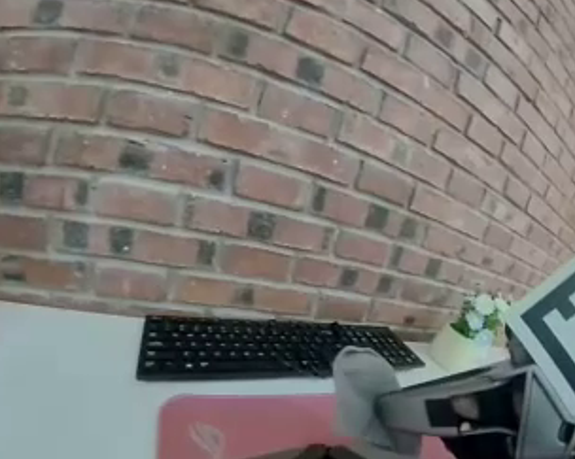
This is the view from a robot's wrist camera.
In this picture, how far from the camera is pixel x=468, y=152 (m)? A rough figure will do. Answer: 0.51
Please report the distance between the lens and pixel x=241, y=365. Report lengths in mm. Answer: 317
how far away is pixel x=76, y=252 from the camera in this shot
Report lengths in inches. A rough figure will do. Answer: 14
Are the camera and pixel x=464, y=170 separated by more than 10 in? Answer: Yes
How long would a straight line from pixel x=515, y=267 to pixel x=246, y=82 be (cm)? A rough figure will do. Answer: 78
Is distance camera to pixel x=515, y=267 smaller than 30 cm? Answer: No
